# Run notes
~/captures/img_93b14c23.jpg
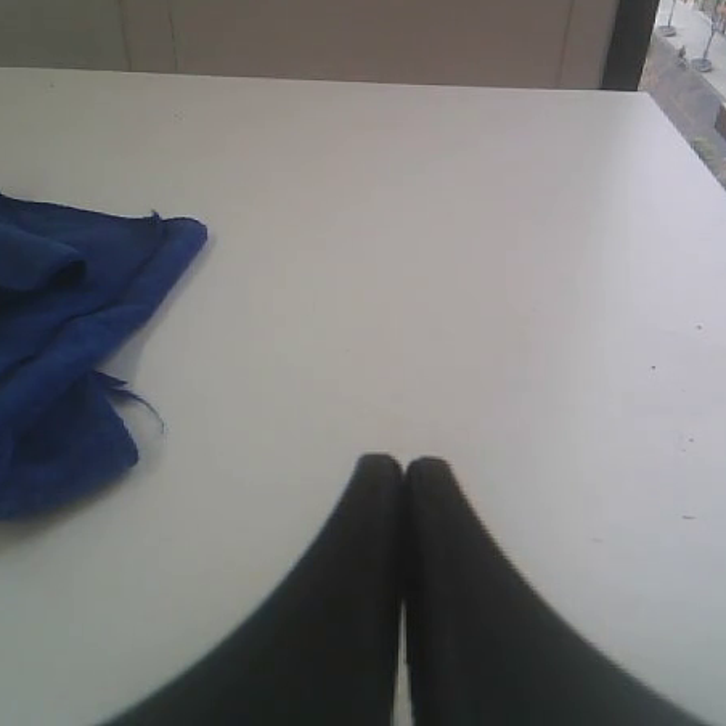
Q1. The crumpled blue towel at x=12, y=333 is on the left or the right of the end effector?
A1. left

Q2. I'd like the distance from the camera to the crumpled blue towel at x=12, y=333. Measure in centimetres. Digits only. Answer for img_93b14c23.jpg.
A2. 38

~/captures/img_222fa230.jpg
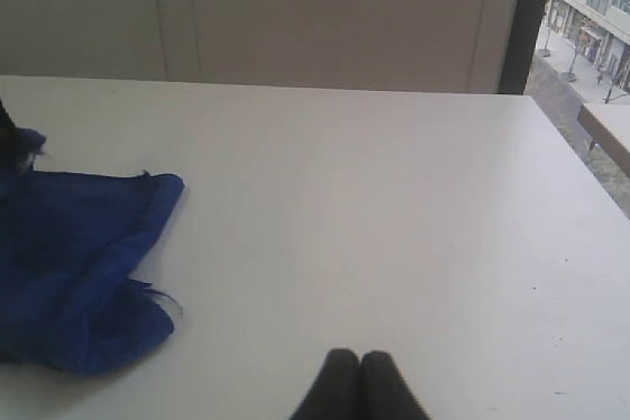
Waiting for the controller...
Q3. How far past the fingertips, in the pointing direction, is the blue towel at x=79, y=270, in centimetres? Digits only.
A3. 25

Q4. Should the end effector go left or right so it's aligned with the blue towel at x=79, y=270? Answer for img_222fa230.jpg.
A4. left

